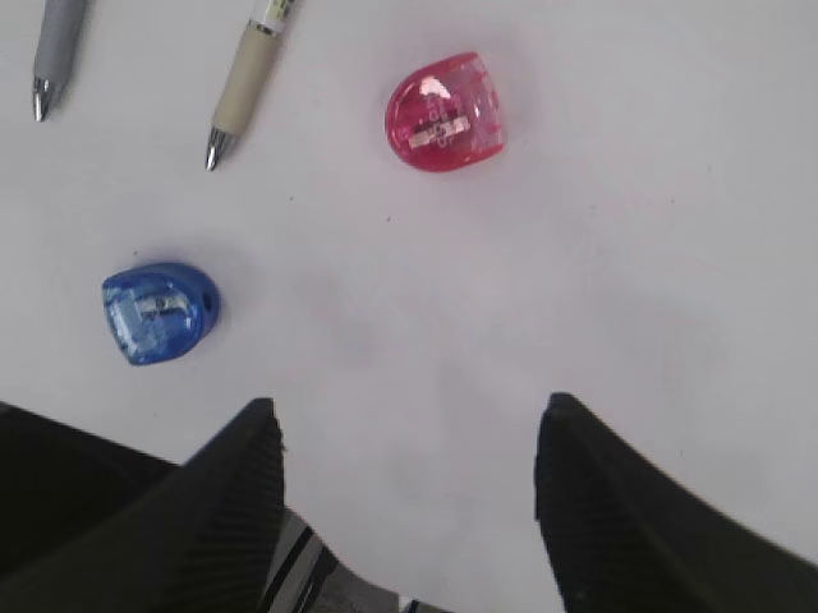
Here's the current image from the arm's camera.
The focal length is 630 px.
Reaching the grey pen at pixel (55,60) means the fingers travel 12.3 centimeters left, 5.2 centimeters up and 14.5 centimeters forward.
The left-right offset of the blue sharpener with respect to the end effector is 9.2 centimeters left.
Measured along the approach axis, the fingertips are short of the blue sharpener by 11.9 centimeters.
